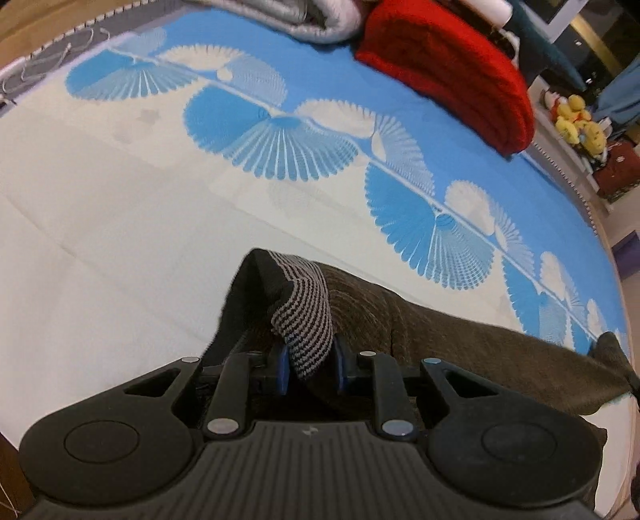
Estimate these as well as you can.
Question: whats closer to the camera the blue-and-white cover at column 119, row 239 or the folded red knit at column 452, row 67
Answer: blue-and-white cover

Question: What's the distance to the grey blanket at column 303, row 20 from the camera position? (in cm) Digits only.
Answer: 57.0

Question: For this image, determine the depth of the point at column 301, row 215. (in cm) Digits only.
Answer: 34.6

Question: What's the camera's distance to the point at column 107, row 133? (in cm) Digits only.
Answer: 29.2

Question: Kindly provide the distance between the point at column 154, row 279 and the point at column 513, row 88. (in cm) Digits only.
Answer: 88.4

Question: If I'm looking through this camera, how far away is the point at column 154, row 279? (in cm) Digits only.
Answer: 24.9

